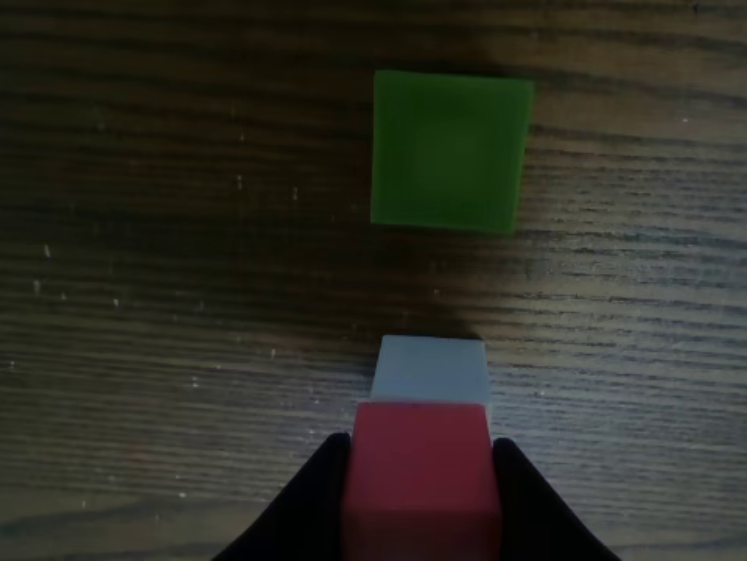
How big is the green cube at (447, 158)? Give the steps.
Actual size ≈ 2.6 cm
Edges: (442, 227), (455, 75)
Size in pixels = √((455 - 442)² + (227 - 75)²) = 153 px
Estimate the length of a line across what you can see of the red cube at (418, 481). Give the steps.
Actual size ≈ 2.4 cm
Edges: (346, 481), (495, 481)
Size in pixels = 495 - 346 = 149 px
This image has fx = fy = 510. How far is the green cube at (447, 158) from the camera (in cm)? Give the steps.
Depth = focal length × actual size / size in pixels = 510 × 2.6 / 153 = 8.7 cm
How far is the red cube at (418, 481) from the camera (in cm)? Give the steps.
Depth = focal length × actual size / size in pixels = 510 × 2.4 / 149 = 8.2 cm
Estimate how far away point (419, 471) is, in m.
0.08
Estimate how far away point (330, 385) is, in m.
0.14
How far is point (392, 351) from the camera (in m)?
0.12
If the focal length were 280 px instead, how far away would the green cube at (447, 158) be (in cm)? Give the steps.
Depth = focal length × actual size / size in pixels = 280 × 2.6 / 153 = 4.8 cm
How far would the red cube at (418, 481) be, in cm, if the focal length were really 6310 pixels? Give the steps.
Depth = focal length × actual size / size in pixels = 6310 × 2.4 / 149 = 101.6 cm
